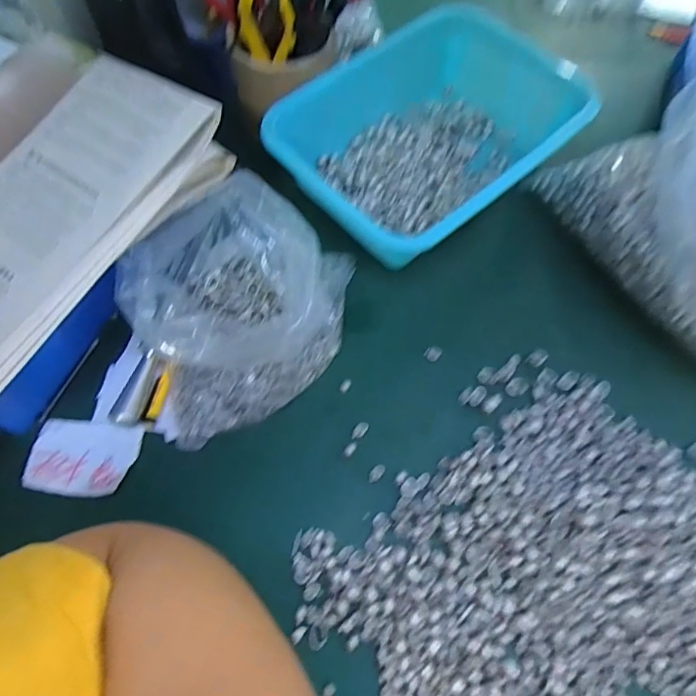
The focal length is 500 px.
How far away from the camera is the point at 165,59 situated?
375 mm

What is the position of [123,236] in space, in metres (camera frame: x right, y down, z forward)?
(-0.149, -0.074, 0.331)

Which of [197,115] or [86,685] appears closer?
[86,685]

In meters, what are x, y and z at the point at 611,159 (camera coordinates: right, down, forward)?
(0.232, -0.166, 0.440)

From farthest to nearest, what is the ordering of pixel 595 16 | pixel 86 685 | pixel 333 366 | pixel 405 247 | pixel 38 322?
pixel 595 16, pixel 405 247, pixel 333 366, pixel 38 322, pixel 86 685

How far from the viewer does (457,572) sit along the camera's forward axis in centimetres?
34.1

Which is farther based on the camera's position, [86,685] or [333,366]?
[333,366]

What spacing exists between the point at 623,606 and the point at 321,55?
49.1cm

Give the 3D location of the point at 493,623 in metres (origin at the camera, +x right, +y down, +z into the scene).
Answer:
(0.095, 0.180, 0.327)

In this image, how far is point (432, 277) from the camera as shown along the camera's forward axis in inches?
17.92

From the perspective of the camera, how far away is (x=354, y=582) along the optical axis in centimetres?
33.8

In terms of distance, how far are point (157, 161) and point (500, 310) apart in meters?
0.30

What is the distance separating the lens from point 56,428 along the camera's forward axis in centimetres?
38.6

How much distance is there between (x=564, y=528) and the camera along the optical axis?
0.35 meters

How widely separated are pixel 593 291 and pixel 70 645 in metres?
0.44

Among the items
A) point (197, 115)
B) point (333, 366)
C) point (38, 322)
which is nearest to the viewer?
point (38, 322)

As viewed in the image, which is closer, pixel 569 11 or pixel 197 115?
pixel 197 115

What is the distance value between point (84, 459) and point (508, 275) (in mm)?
383

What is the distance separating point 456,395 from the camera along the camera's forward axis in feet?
1.31

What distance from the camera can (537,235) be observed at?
0.47 meters

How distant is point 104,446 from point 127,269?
0.442 ft

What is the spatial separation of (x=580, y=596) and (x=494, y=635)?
65 mm

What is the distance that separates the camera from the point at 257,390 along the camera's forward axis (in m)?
0.39
